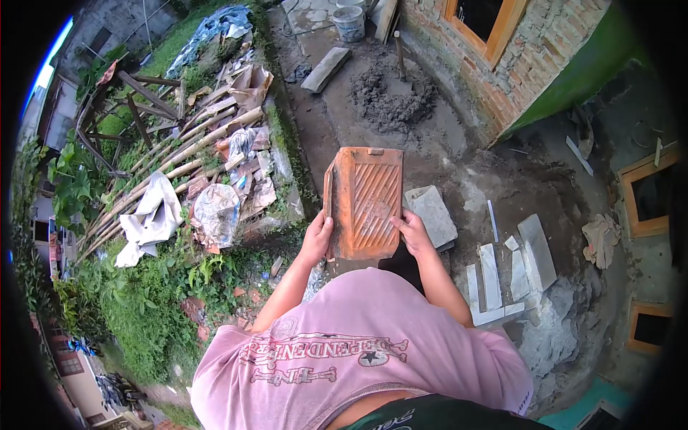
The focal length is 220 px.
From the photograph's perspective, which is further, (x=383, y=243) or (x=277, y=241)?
(x=277, y=241)

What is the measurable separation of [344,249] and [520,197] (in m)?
1.630

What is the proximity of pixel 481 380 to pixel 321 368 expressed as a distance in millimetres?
197

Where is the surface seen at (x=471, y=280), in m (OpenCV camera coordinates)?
(0.890, 0.463, 1.390)

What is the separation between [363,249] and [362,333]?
0.318 metres

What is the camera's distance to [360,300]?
35.2 centimetres

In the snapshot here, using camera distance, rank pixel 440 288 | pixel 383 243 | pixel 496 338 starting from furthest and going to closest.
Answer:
pixel 383 243
pixel 440 288
pixel 496 338

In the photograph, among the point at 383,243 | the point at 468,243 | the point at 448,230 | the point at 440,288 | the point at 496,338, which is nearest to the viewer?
the point at 496,338

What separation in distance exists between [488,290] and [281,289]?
1483 mm

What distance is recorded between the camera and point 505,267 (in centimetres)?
131.4

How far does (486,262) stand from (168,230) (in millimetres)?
2450

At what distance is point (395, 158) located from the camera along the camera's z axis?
0.546 m

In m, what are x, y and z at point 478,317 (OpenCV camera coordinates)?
(0.941, 0.742, 1.297)

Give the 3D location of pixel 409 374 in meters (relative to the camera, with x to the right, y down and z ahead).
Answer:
(0.066, 0.176, 0.194)

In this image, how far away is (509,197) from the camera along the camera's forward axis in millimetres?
1411

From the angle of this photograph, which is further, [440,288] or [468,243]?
[468,243]

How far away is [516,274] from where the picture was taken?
1293 mm

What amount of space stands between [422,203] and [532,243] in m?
0.977

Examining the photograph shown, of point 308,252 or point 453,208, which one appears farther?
point 453,208

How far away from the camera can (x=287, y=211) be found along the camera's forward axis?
4.409 feet

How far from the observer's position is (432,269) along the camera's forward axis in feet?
1.722

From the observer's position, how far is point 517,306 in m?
1.346

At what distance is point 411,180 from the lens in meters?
1.550
